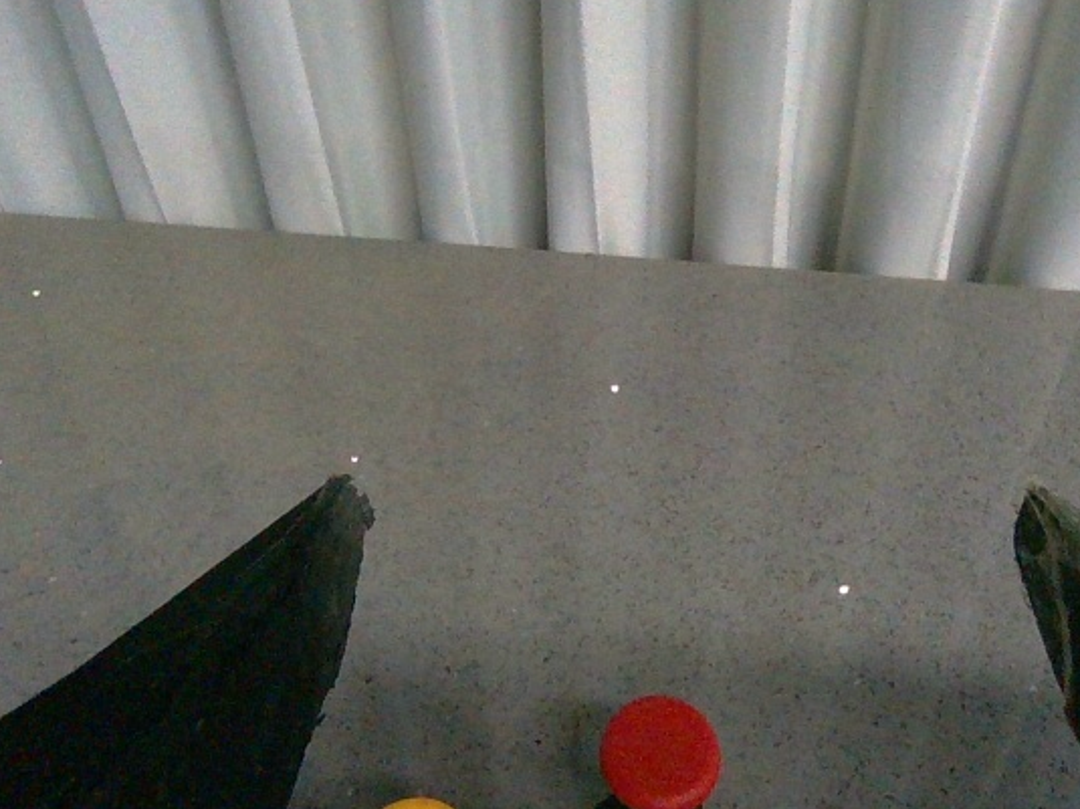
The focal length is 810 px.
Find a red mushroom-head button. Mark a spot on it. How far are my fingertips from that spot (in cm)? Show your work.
Where the fingertips would meet: at (679, 508), depth ~ 10.2 cm
Red mushroom-head button: at (661, 753), depth ~ 24.4 cm
Forward = object depth - fingertip depth = 24.4 - 10.2 = 14.2 cm
Right of the fingertips ~ 0.7 cm
Down from the fingertips ~ 10.5 cm
Straight-line distance = sqrt(forward**2 + right**2 + down**2) = sqrt(14.2**2 + 0.7**2 + 10.5**2) = 17.7 cm
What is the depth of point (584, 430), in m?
0.505
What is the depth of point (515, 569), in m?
0.406
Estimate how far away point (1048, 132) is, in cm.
60.9
